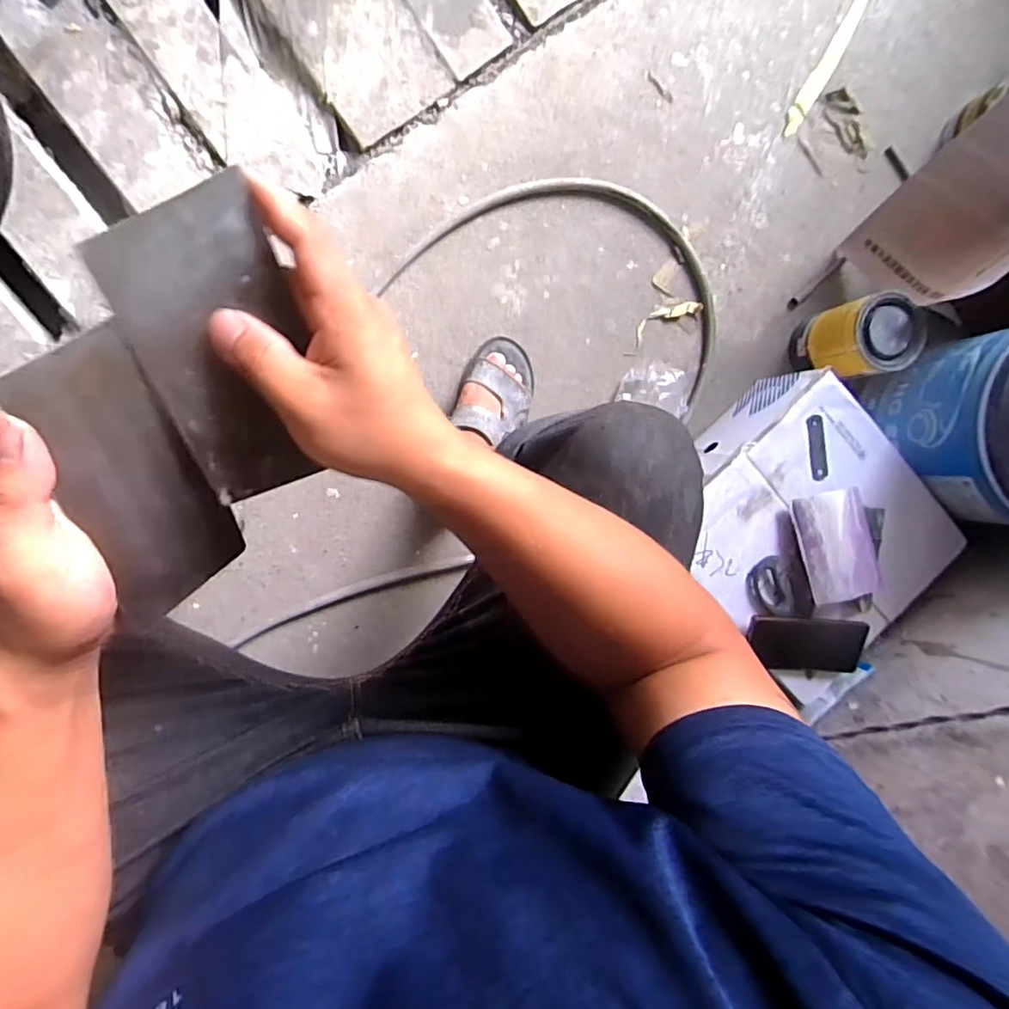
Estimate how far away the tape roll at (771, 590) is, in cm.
75.0
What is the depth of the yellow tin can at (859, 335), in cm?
86.5
